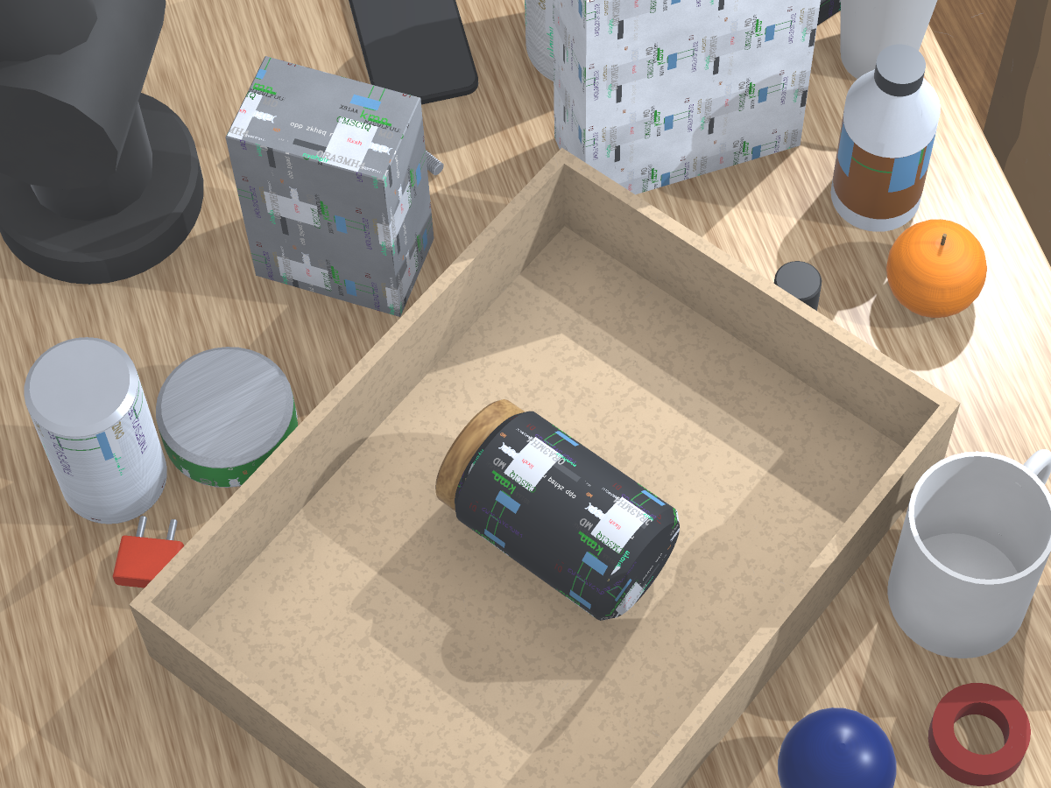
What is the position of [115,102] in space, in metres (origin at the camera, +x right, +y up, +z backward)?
(-0.244, 0.173, -1.430)

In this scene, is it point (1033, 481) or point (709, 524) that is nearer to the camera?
point (1033, 481)

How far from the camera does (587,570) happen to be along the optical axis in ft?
4.544

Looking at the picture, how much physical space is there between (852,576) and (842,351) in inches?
5.36

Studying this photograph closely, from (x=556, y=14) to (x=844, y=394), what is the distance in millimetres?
295

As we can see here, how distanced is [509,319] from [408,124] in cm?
16.9

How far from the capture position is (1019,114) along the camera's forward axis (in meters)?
2.160

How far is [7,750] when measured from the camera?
1.410 metres

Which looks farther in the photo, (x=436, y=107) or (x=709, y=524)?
(x=436, y=107)

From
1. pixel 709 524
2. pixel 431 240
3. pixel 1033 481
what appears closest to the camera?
pixel 1033 481

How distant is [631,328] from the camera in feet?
5.048

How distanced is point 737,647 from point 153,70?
575 mm

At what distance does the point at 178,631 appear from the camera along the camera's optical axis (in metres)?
1.364

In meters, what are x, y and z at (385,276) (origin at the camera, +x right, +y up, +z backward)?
(-0.088, 0.074, -1.509)

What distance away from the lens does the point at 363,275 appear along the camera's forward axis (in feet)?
4.979

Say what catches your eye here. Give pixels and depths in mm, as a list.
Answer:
- mug [976,539]: 1461 mm
- charger [144,556]: 1455 mm

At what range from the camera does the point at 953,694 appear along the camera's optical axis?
4.581 ft

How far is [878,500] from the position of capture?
4.579 ft
